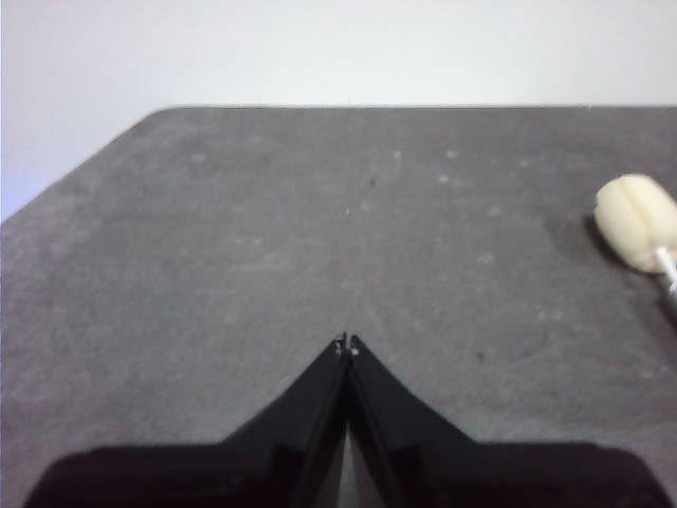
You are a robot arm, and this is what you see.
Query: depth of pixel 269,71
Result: Around 700 mm.
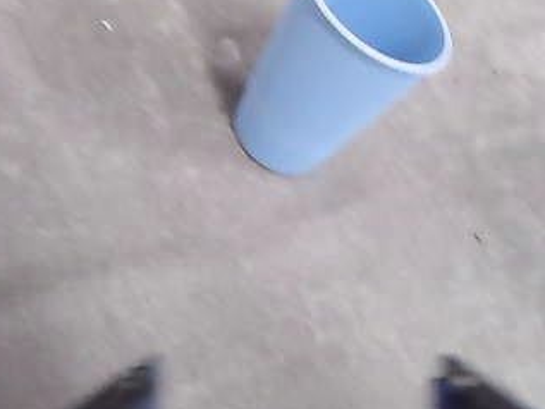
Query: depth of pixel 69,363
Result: Around 318 mm.
